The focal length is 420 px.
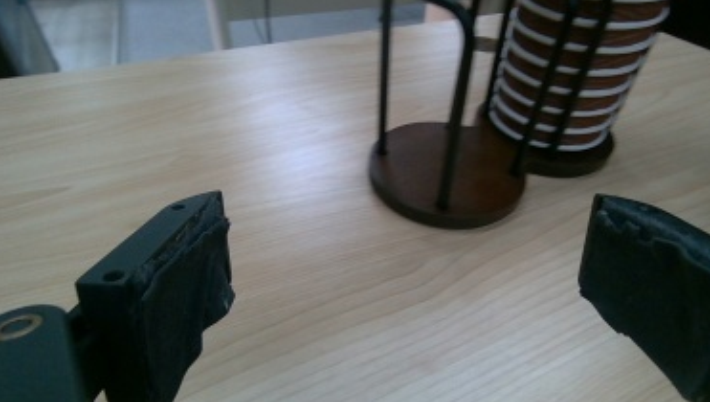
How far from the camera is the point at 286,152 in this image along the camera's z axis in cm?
31.3

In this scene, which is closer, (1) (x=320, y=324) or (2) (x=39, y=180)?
(1) (x=320, y=324)

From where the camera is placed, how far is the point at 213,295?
88mm

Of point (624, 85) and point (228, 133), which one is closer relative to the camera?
point (624, 85)

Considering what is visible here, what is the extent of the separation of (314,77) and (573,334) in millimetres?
314

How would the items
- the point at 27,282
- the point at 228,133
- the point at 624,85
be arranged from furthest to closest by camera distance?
the point at 228,133 → the point at 624,85 → the point at 27,282

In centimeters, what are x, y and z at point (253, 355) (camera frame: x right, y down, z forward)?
(-4.7, 7.2, 19.3)

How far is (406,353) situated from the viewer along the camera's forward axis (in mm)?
194

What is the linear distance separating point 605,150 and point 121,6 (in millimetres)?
2854

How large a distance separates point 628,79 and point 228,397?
0.30 m

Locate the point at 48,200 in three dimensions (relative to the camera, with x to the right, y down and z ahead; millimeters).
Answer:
(-196, -1, 268)

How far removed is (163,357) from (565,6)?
0.788 ft

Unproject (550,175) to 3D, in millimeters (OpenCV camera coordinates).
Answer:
(141, -19, 295)

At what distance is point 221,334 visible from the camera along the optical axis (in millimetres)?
201

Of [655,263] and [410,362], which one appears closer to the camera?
[655,263]

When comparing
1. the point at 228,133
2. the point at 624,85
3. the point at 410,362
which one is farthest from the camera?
the point at 228,133

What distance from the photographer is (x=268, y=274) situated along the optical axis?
0.748 ft

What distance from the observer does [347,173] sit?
29.6 centimetres

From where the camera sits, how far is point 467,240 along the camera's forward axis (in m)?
0.25

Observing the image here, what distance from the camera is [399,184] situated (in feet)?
0.88

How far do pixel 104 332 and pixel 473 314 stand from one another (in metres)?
0.18

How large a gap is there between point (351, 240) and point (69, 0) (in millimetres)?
3048

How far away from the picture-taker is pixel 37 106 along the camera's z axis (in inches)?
13.94
